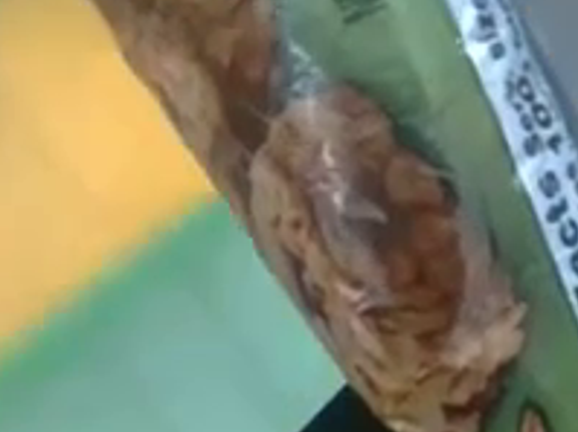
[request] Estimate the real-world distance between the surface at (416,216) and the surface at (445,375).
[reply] 1.3 cm.
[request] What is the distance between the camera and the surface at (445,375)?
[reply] 7.3 cm.
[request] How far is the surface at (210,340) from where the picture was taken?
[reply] 49.0 cm.
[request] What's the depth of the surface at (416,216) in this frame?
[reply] 7.3 cm.
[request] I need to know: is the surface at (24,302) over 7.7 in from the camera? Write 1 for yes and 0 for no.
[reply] 1
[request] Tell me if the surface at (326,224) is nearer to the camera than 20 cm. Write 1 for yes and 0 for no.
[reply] 1
